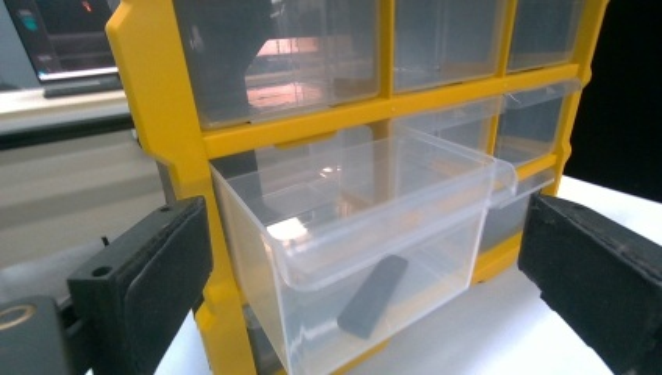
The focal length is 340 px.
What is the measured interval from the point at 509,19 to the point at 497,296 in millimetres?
259

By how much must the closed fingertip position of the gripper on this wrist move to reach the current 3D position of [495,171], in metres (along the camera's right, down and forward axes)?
(0.064, -0.015, 0.037)

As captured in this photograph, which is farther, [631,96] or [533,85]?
[631,96]

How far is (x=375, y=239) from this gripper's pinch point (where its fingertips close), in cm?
1.4

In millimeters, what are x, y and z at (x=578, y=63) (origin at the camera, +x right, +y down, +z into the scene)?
(242, -122, 330)

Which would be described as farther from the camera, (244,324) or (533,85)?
(533,85)

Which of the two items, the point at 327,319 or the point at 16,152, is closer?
the point at 327,319

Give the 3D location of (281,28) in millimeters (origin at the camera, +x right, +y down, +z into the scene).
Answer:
(-25, -80, 170)

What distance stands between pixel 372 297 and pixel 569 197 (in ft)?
1.642

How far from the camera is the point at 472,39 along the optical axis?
0.248 m

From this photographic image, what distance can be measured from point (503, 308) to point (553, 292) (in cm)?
28.8

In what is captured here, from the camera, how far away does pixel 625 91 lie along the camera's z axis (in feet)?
2.607

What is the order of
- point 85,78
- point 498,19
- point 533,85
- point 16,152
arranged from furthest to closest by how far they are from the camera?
1. point 85,78
2. point 16,152
3. point 533,85
4. point 498,19

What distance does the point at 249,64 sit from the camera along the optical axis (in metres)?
0.167

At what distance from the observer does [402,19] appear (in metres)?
0.208

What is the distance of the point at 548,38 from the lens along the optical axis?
300mm

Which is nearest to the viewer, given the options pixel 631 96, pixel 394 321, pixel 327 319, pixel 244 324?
pixel 327 319

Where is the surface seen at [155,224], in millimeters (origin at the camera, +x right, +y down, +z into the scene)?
(-40, 8, 77)

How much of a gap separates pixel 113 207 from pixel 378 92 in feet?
4.407

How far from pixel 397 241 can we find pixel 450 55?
17.4cm

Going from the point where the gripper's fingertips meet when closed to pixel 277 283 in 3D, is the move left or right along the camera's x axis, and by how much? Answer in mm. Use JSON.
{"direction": "left", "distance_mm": 28}

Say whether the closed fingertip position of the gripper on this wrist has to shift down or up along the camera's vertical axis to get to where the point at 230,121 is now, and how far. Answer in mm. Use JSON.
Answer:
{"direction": "up", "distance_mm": 41}

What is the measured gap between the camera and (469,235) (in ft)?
0.587

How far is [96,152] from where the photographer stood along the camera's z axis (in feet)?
3.817

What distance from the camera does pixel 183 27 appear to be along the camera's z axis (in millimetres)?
146

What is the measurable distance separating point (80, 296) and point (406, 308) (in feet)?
0.493

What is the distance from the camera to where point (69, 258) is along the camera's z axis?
143.5 cm
